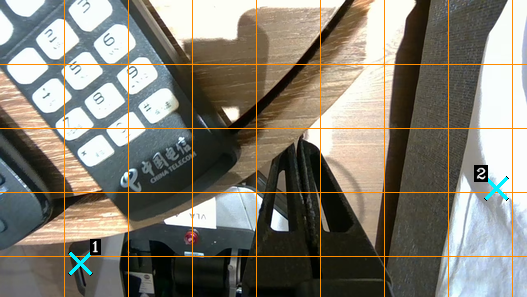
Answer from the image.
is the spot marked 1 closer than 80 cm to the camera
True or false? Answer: true
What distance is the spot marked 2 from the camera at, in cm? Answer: 34.1 cm
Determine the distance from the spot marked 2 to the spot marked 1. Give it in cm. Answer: 79.4 cm
